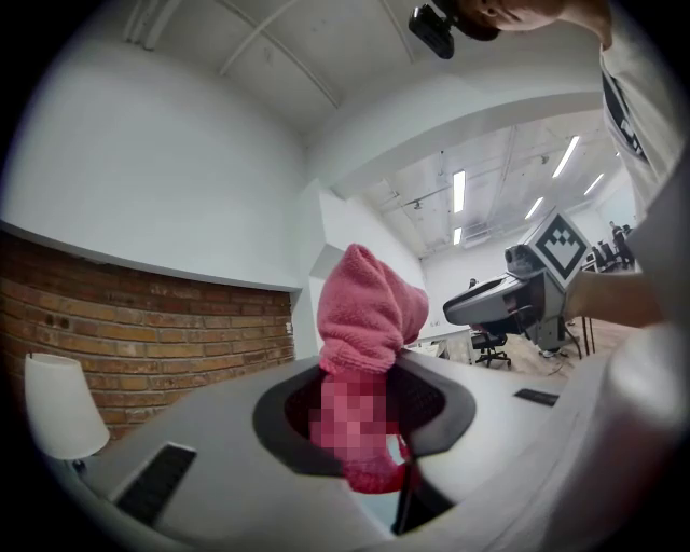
Which of the spot at 483,148 and the pink cloth near 367,313 is at the front, depth-wise? Reply in plain English.
Answer: Comparing the spot at 483,148 and the pink cloth near 367,313, the smaller distance from the camera belongs to the pink cloth near 367,313.
Which of the spot at 317,248 and the spot at 470,340 is at the front, depth-wise? Reply in plain English.
Answer: Comparing the spot at 317,248 and the spot at 470,340, the smaller distance from the camera belongs to the spot at 317,248.
Which of the spot at 451,209 and the spot at 370,303 is at the front, depth-wise? Reply in plain English.
Answer: Comparing the spot at 451,209 and the spot at 370,303, the smaller distance from the camera belongs to the spot at 370,303.
Which of the spot at 236,267 and the spot at 278,202 is at the front, depth-wise? Reply in plain English.
Answer: Comparing the spot at 236,267 and the spot at 278,202, the smaller distance from the camera belongs to the spot at 236,267.
The pink cloth near 367,313 and the spot at 451,209: distance (cm)? Reply in plain English.
Answer: In the real scene, the pink cloth near 367,313 and the spot at 451,209 are separated by 434.7 cm, point to point.
If you measured straight from the spot at 483,148 to the spot at 236,267 with a ruler, what would you get (cm)? Reply in plain English.
Answer: A straight line from the spot at 483,148 to the spot at 236,267 would be 362.1 cm long.
